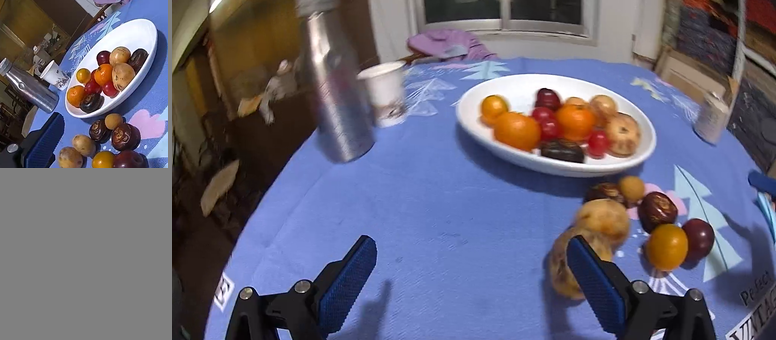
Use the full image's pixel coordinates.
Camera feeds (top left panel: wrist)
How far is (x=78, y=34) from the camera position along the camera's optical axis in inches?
53.86

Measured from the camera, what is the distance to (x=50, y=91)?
1.747ft

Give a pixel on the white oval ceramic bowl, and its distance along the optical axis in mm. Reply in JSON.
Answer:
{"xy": [146, 42], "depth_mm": 305}

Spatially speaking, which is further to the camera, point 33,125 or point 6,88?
point 6,88

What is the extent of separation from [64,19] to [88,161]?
1278 millimetres

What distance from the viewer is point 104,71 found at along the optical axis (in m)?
0.307

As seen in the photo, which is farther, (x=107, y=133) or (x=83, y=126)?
(x=83, y=126)

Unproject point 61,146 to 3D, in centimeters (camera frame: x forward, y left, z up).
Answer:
(36.0, 5.7, -14.1)

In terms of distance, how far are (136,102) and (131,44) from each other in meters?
0.160

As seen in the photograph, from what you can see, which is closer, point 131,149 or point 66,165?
point 131,149

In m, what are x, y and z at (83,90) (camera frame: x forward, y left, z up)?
(0.351, 0.002, -0.013)

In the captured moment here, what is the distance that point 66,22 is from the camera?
1340mm

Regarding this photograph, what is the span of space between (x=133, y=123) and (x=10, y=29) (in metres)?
1.742

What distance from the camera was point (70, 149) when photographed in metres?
0.264

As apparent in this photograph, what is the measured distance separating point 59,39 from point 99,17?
512 mm

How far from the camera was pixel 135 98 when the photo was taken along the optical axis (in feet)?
0.859

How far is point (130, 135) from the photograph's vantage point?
20.5 cm

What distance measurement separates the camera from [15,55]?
6.396 feet
